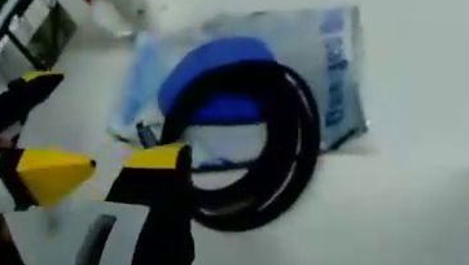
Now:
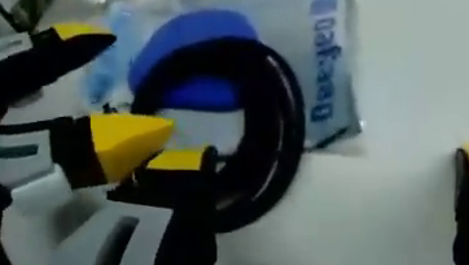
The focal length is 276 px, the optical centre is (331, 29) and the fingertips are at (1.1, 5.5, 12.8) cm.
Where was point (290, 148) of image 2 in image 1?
[307, 151]
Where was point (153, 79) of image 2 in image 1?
[180, 101]
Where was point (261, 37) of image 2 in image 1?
[277, 57]
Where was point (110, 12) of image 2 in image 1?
[137, 43]
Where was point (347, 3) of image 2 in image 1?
[353, 23]
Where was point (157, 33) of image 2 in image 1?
[183, 60]
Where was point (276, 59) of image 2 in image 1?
[293, 76]
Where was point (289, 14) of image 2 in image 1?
[303, 36]
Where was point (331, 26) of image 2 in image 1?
[339, 43]
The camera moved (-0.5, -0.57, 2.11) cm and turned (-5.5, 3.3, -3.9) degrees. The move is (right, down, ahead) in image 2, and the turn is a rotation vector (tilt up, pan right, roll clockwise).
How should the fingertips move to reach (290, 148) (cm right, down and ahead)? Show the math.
In image 1: (307, 151)
Lens distortion: large, but it has little effect on this depth
With the camera's turn undone = (307, 151) rotated by (5.5, -3.3, 3.9) degrees = (285, 119)
Shift in y = 119 − 148 = -29 px
Pixels from centre = 119 − 29 = 90 px
Depth = (focal length × move down − pixels from centre × move ahead) ÷ shift = (276 × (-0.57) − 90 × 2.11) ÷ (-29) = (-157.32 − 189.9) ÷ (-29) = -347.22 ÷ (-29) = 12.0 cm
Right of the camera ≈ -1.9 cm
Down from the camera ≈ 5.5 cm
From the fingertips = (right, down, depth) − fingertips = (-1.9, 5.5, 12.0) − (1.1, 5.5, 12.8) = (-3.0, 0.0, -0.8) cm
Would the fingertips close on that exact spot? maybe
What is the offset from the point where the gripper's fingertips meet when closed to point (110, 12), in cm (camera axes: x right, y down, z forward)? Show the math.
In image 1: (137, 43)
Lens distortion: too large to triangulate
Depth ≈ 18.3 cm
Right of the camera ≈ -19.2 cm
Down from the camera ≈ -1.5 cm
From the fingertips = (right, down, depth) − fingertips = (-19.2, -1.5, 18.3) − (1.1, 5.5, 12.8) = (-20.3, -7.0, 5.5) cm
Would the fingertips close on that exact spot? no
